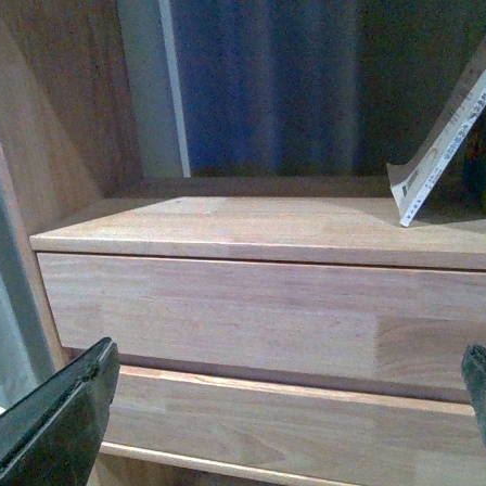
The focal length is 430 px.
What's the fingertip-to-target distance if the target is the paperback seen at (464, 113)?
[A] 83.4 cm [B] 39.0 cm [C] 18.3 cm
B
